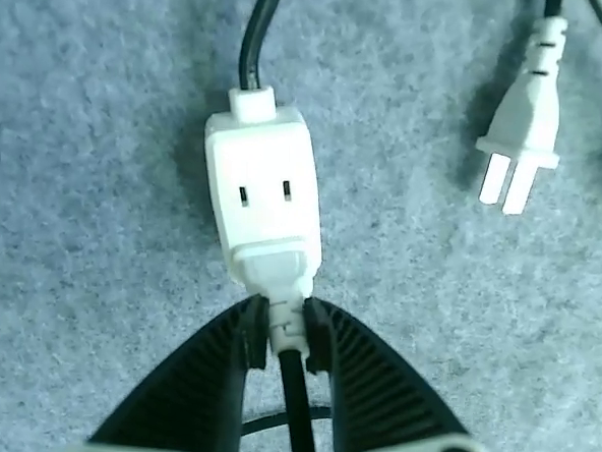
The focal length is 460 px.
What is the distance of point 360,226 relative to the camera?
7.58 inches

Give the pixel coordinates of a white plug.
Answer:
[281, 278]

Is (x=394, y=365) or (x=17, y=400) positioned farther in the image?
(x=17, y=400)

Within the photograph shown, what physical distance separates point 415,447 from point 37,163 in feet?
0.53

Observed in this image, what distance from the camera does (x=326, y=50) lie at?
16.6 centimetres

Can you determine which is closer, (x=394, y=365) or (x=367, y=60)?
(x=394, y=365)

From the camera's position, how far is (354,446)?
0.08m

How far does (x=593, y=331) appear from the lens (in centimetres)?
21.3

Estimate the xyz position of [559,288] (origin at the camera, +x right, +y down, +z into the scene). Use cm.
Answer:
(11.8, 2.8, 20.4)

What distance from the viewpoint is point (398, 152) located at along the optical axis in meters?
0.18

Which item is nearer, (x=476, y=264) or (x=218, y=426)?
(x=218, y=426)

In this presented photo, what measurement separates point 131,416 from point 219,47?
0.392 feet

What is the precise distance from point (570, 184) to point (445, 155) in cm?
5.5

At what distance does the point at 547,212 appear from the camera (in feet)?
0.63

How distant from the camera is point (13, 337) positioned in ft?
0.66

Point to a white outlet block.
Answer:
[261,191]

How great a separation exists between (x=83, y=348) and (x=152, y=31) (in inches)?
5.32

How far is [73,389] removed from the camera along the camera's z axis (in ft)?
0.70

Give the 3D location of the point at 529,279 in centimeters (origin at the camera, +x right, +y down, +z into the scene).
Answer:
(10.3, 2.4, 20.3)

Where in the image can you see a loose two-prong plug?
[519,125]
